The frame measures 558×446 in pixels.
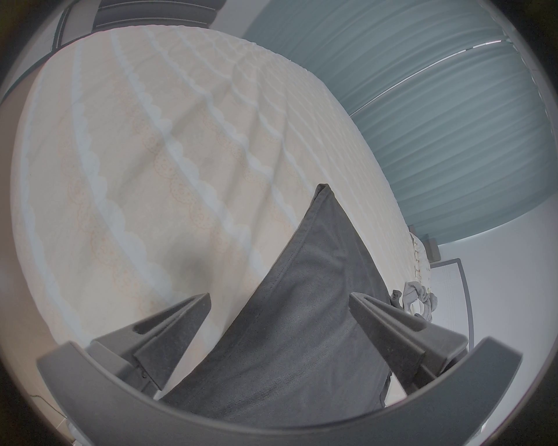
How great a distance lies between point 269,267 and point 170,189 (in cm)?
11.9

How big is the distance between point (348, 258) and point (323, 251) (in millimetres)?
73

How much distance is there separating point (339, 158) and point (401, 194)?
1421mm

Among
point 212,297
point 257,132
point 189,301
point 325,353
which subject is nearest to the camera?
point 189,301

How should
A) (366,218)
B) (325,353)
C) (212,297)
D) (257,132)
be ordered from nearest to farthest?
(212,297), (325,353), (257,132), (366,218)

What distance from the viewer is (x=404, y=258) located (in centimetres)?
64.5

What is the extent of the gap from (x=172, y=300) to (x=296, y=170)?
226 millimetres

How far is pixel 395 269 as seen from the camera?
0.47 metres

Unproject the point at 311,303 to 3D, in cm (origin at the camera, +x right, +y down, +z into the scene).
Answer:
(3.8, 9.6, 16.5)

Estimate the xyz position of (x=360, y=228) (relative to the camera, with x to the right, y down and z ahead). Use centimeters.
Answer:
(19.2, 1.4, 33.0)

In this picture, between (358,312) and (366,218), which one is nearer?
(358,312)

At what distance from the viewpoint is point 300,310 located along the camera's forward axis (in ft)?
0.50

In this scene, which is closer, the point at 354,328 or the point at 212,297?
the point at 212,297

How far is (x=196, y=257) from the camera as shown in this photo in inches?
4.37

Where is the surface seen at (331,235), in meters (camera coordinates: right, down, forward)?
(0.082, 0.021, 0.230)

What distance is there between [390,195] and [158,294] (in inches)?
46.90

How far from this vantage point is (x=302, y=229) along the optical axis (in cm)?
19.3

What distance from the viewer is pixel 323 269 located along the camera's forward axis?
19.6 centimetres

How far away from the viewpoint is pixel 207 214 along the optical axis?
0.13 meters

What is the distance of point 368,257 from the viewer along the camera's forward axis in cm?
29.5

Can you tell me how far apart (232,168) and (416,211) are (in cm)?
190.4

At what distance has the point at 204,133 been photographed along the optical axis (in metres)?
0.14
